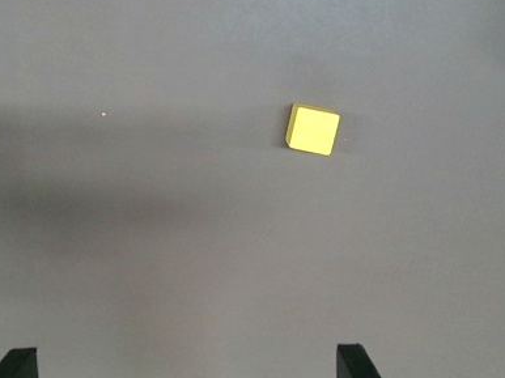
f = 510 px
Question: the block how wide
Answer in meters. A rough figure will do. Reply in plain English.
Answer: Close to 0.06 m.

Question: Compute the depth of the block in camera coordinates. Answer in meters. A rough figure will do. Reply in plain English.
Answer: The block sits about 0.59 m away.

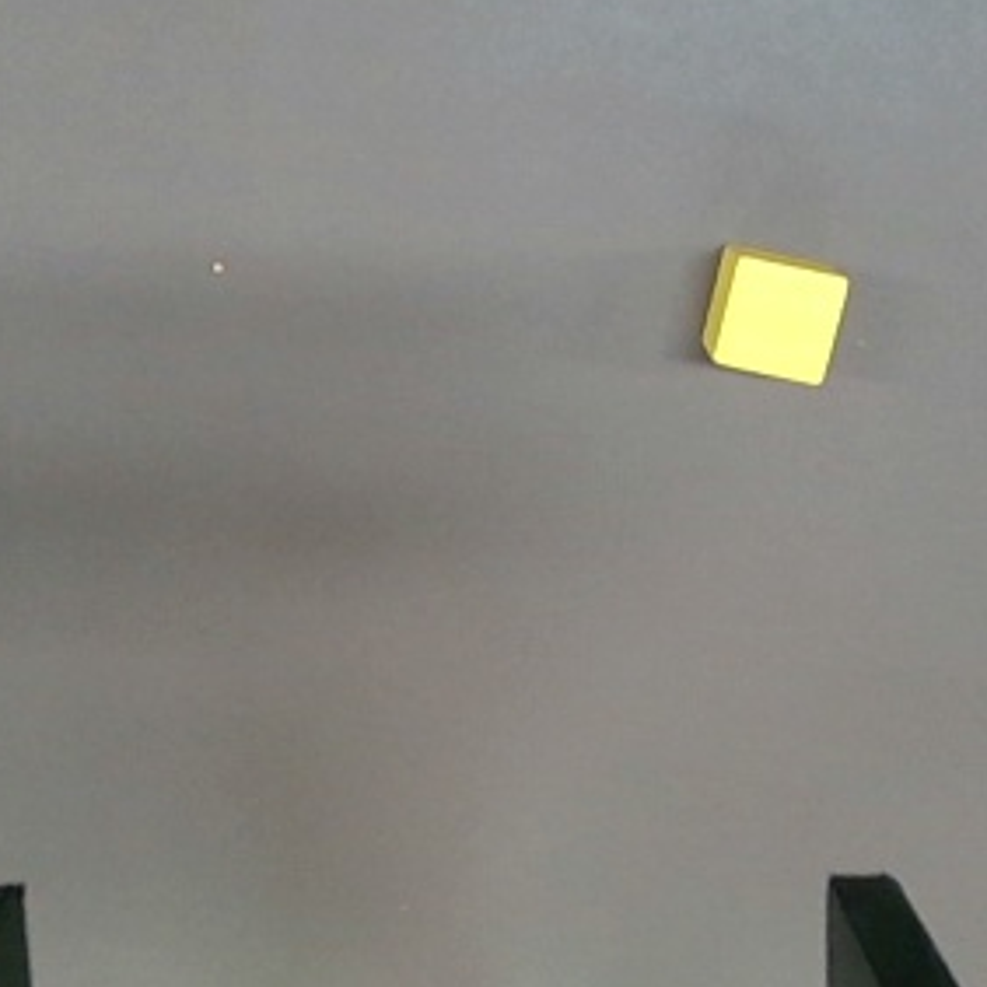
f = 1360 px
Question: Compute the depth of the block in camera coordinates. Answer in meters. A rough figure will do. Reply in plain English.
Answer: The block sits about 0.59 m away.

